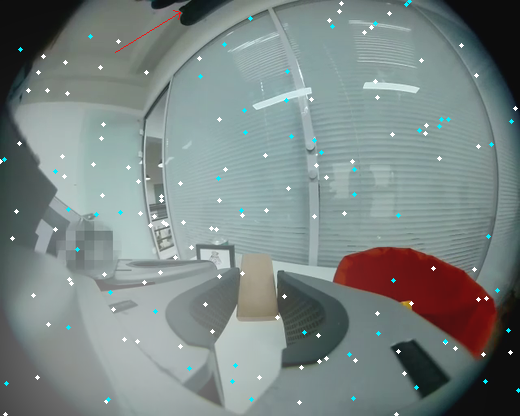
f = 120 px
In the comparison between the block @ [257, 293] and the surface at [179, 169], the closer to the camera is the block @ [257, 293].
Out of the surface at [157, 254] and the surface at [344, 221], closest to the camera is the surface at [344, 221].
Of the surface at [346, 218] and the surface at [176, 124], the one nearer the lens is the surface at [346, 218].
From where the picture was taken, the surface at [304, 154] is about 389 mm away.
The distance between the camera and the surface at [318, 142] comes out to 358 mm.
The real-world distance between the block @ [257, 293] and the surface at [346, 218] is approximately 389 mm.
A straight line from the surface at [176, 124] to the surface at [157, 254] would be 1693 mm long.
